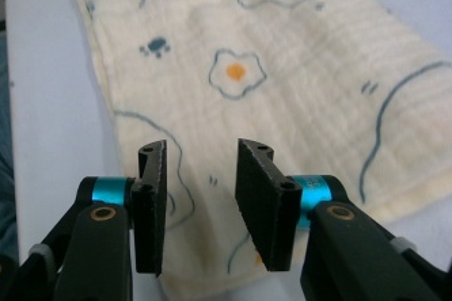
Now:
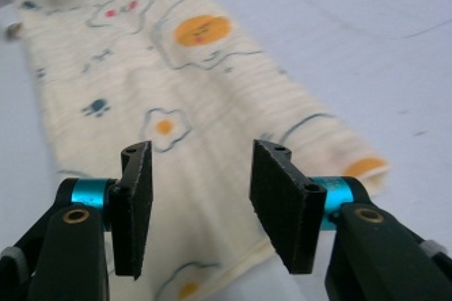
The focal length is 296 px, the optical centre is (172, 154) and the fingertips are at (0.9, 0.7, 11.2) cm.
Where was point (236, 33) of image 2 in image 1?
out of view
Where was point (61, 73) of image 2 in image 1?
[114, 8]
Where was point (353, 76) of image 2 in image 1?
out of view
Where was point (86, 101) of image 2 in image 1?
[143, 38]
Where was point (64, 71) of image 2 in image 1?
[117, 5]
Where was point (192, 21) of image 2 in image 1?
out of view
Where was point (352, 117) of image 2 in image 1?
out of view
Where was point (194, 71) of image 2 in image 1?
[273, 8]
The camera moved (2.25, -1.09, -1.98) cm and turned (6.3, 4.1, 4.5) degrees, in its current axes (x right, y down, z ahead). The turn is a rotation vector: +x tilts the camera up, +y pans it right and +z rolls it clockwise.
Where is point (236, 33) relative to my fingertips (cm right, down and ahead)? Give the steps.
Same point in image 1: out of view, so can't triangulate
Estimated depth ~ 19.5 cm
Right of the camera = (x - centre x) * depth / focal length = (236 - 172) * 19.5 / 296 = 4.2 cm
Down from the camera = (y - centre y) * depth / focal length = (33 - 154) * 19.5 / 296 = -8.0 cm
Offset = (right, down, depth) - fingertips = (4.2, -8.0, 19.5) - (0.9, 0.7, 11.2) = (3.3, -8.7, 8.3) cm
Between the fingers? no
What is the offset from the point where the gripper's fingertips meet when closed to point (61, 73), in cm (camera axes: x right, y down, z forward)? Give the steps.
Same point in image 1: (114, 8)
Lens distortion: small
Without the rotation = (114, 8) rotated by (-6.3, -4.1, -4.5) degrees = (85, 50)
Shift in x = 85 - 61 = 24 px
Pixels from centre = 85 - 172 = -87 px
Depth = (focal length * move right - pixels from centre * move ahead) / shift = (296 * 2.25 - (-87) * (-1.98)) / 24 = (666 - 172.26) / 24 = 493.74 / 24 = 20.6 cm
Right of the camera = (x - centre x) * depth / focal length = (61 - 172) * 20.6 / 296 = -7.7 cm
Down from the camera = (y - centre y) * depth / focal length = (73 - 154) * 20.6 / 296 = -5.6 cm
Offset = (right, down, depth) - fingertips = (-7.7, -5.6, 20.6) - (0.9, 0.7, 11.2) = (-8.6, -6.3, 9.4) cm
Between the fingers? no
